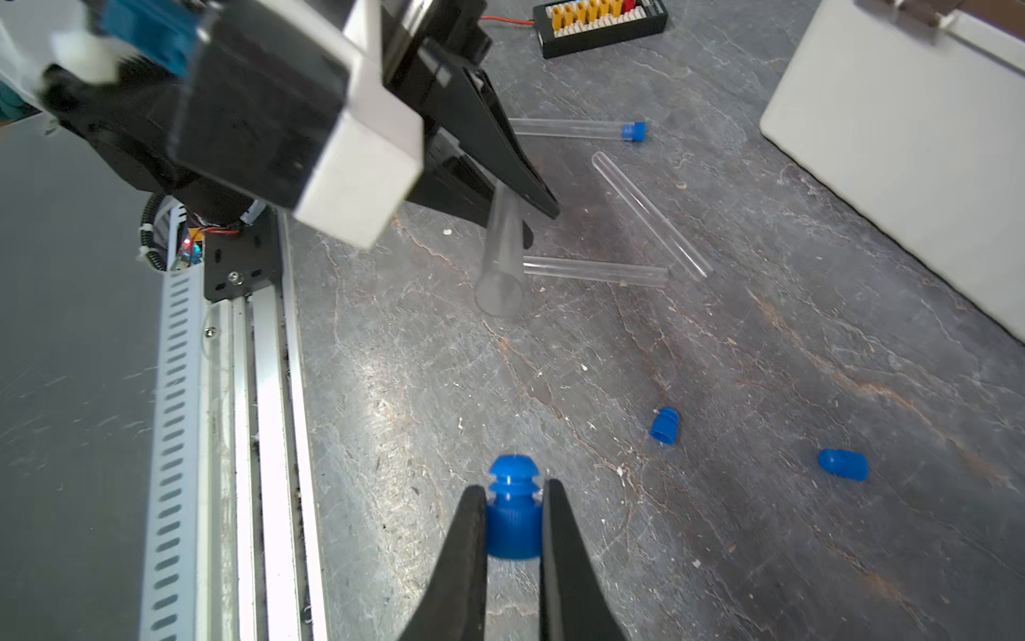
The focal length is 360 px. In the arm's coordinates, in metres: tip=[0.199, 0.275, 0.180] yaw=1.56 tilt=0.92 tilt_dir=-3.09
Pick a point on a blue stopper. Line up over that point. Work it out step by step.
Blue stopper: at (513, 510)
Where the gripper would land: (506, 515)
Gap right in the picture ≈ 0.003 m
Gap up in the picture ≈ 0.001 m
Picture right, in the arm's axes = (cos(yaw), sin(yaw)) = (cos(1.56), sin(1.56)) = (0.011, 1.000)
Picture up, in the arm's axes = (-sin(yaw), cos(yaw)) = (-1.000, 0.011)
Move = gap right × picture right + gap up × picture up = 0.003 × (0.011, 1.000) + 0.001 × (-1.000, 0.011) = (-0.001, 0.003) m
Goal = tip + move = (0.199, 0.275) + (-0.001, 0.003) = (0.198, 0.278) m
Length of the move = √((-0.001)² + 0.003²) = 0.003 m
Lined up to begin with (within 0.02 m)? 0.003 < 0.02, so yes
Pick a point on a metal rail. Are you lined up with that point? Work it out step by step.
Metal rail: at (266, 444)
Where the gripper would land: (506, 515)
Gap right in the picture ≈ -0.207 m
Gap up in the picture ≈ 0.038 m
Picture right, in the arm's axes = (cos(yaw), sin(yaw)) = (cos(1.56), sin(1.56)) = (0.011, 1.000)
Picture up, in the arm's axes = (-sin(yaw), cos(yaw)) = (-1.000, 0.011)
Move = gap right × picture right + gap up × picture up = -0.207 × (0.011, 1.000) + 0.038 × (-1.000, 0.011) = (-0.040, -0.207) m
Goal = tip + move = (0.199, 0.275) + (-0.040, -0.207) = (0.159, 0.068) m
Length of the move = √((-0.040)² + (-0.207)²) = 0.211 m
Lined up (within 0.02 m)? 0.211 ≥ 0.02, so no
